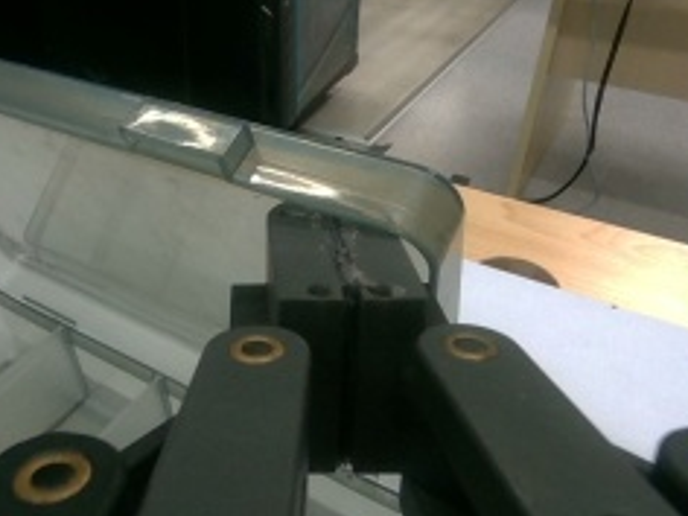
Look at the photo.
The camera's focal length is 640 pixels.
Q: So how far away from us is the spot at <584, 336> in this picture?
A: The distance between the lens and the spot at <584, 336> is 30 cm.
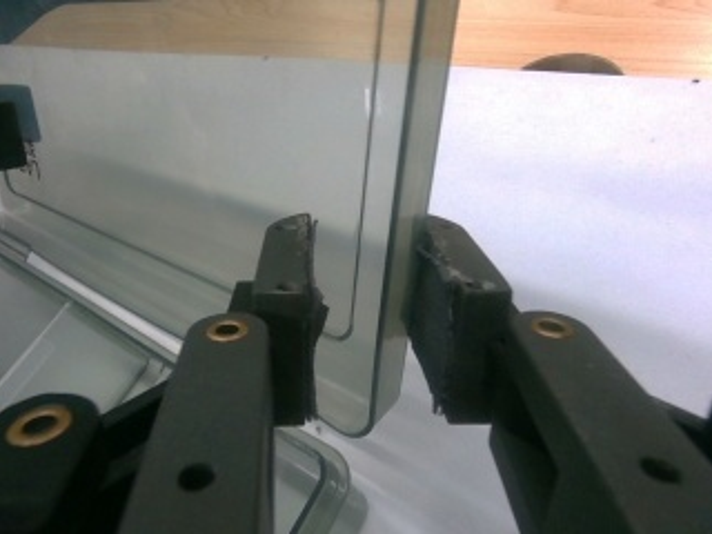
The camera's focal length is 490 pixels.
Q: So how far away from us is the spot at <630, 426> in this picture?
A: The distance between the lens and the spot at <630, 426> is 5 cm.
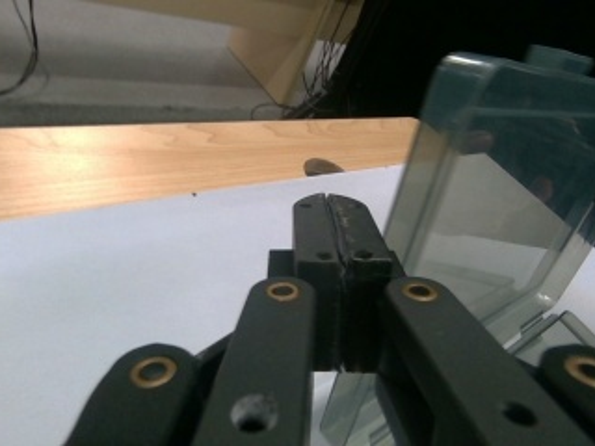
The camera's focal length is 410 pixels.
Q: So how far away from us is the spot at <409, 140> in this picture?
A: The distance between the lens and the spot at <409, 140> is 50 cm.
